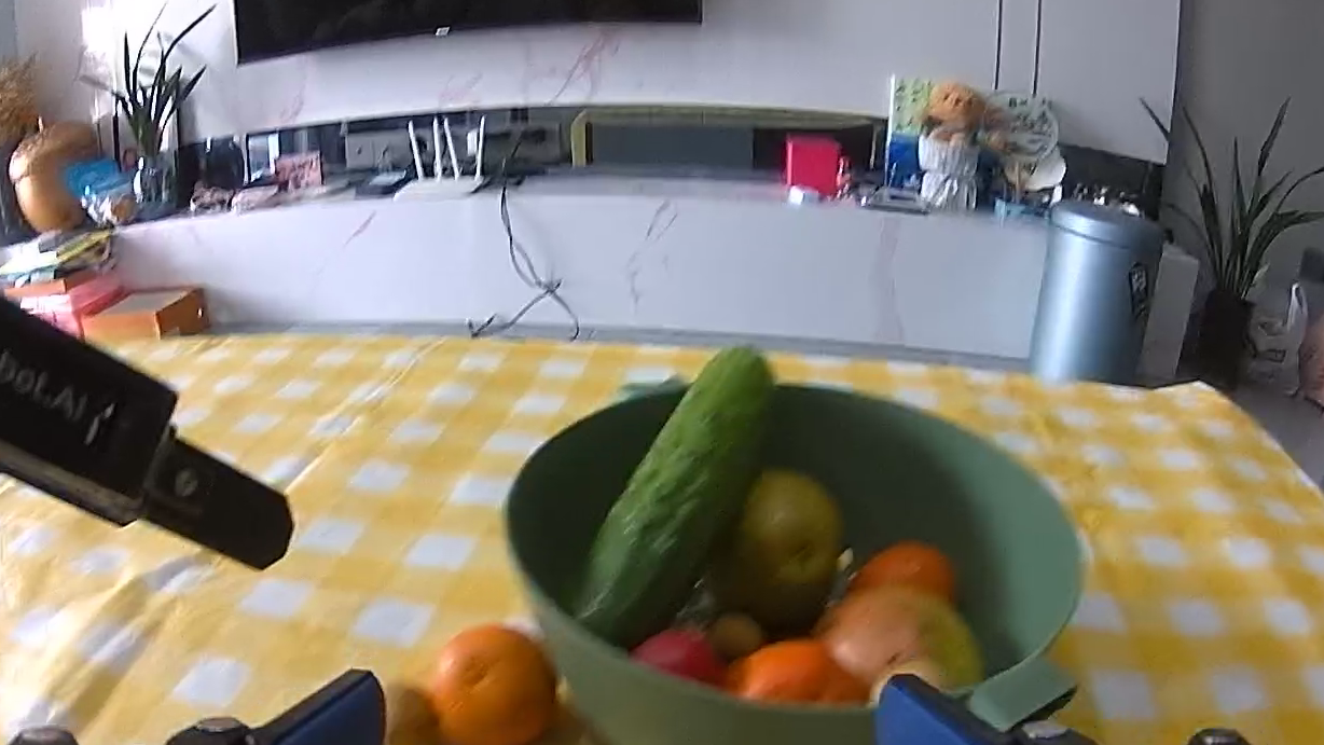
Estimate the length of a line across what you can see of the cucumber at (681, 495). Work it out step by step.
True size ~ 3.7 cm
Edge pixels: (635, 469), (729, 523)
Size in the image = sqrt((729 - 635)**2 + (523 - 469)**2) = 108 px
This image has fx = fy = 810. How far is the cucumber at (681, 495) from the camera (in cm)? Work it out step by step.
Distance from the camera = focal length * true size / size in the image = 810 * 3.7 / 108 = 27.8 cm
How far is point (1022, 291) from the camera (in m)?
1.612
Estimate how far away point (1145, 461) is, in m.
0.454
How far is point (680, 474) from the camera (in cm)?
27.0
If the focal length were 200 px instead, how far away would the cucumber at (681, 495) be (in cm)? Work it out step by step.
Distance from the camera = focal length * true size / size in the image = 200 * 3.7 / 108 = 6.9 cm
